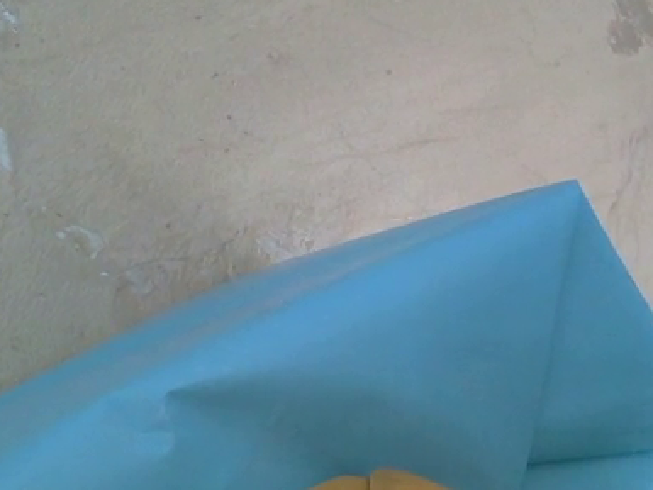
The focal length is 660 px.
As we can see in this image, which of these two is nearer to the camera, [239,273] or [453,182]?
[239,273]

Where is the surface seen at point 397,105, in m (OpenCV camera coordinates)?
(0.033, -0.064, 0.305)

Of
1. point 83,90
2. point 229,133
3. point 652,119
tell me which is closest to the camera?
point 83,90

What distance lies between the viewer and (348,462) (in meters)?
0.095

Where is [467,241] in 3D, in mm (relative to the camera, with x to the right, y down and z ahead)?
(25, -1, 116)

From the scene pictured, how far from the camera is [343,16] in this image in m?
0.296

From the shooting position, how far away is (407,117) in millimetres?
307

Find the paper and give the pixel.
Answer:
(385, 351)

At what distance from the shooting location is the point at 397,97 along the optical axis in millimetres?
305

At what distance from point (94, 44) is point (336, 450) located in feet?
0.630

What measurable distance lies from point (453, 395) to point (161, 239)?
15.6cm

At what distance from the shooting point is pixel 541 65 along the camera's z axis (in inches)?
14.32

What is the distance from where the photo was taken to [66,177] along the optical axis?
225mm

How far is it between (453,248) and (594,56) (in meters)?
0.331

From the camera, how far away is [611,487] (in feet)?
0.386

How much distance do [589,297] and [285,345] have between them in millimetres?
68

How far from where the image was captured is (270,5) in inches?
10.90
